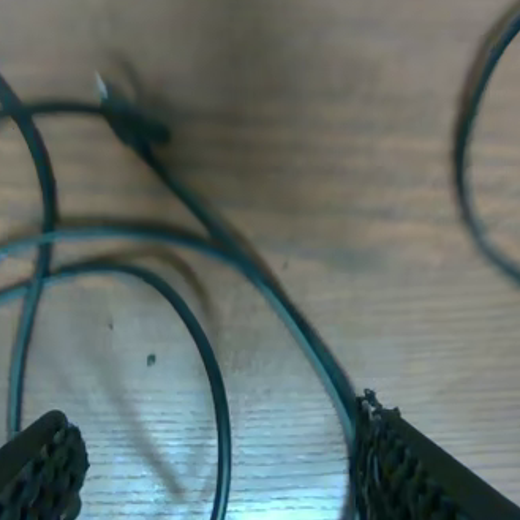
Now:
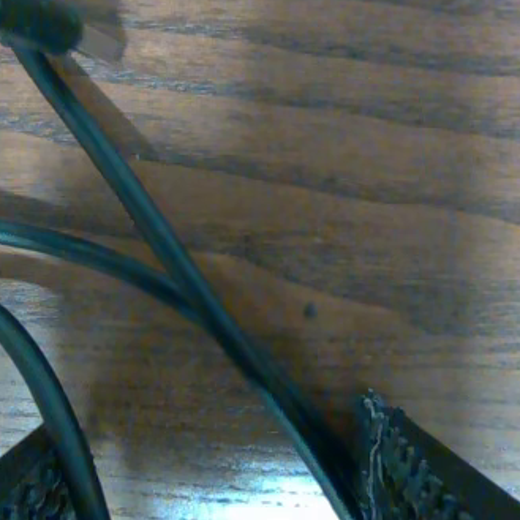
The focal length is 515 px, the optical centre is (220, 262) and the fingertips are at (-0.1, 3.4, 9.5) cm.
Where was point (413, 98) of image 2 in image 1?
[323, 167]
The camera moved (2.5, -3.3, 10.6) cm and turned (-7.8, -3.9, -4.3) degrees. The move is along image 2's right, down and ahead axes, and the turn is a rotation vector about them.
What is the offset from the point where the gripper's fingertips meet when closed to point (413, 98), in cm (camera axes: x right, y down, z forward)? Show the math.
Same point in image 1: (323, 167)
Lens distortion: small, but the shift is too small to rely on once the turn is undone
Estimated depth ≈ 9.2 cm
Right of the camera = (x - centre x) · depth / focal length = (413 - 220) · 9.2 / 515 = 3.4 cm
Down from the camera = (y - centre y) · depth / focal length = (98 - 262) · 9.2 / 515 = -2.9 cm
From the fingertips = (right, down, depth) - fingertips = (3.4, -2.9, 9.2) - (-0.1, 3.4, 9.5) = (3.5, -6.3, -0.3) cm
Would the fingertips close on that exact spot? no
